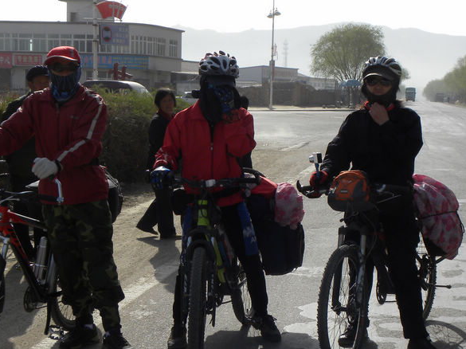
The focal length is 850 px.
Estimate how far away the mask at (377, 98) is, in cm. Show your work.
Edge pixels: (361, 91), (397, 92)
True size ≈ 19.8 cm
Size in pixels = sqrt((397 - 361)^2 + (92 - 91)^2) = 36 px
Depth = focal length * true size / size in pixels = 850 * 19.8 / 36 = 467.5 cm
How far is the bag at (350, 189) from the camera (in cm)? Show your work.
Edge pixels: (328, 192), (370, 192)
True size ≈ 22.1 cm
Size in pixels = 370 - 328 = 42 px
Depth = focal length * true size / size in pixels = 850 * 22.1 / 42 = 447.3 cm
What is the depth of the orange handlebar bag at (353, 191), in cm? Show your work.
Edge pixels: (328, 192), (371, 192)
True size ≈ 22.3 cm
Size in pixels = 371 - 328 = 43 px
Depth = focal length * true size / size in pixels = 850 * 22.3 / 43 = 440.8 cm
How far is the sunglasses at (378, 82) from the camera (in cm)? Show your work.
Edge pixels: (364, 81), (392, 83)
True size ≈ 15.3 cm
Size in pixels = sqrt((392 - 364)^2 + (83 - 81)^2) = 28 px
Depth = focal length * true size / size in pixels = 850 * 15.3 / 28 = 464.5 cm
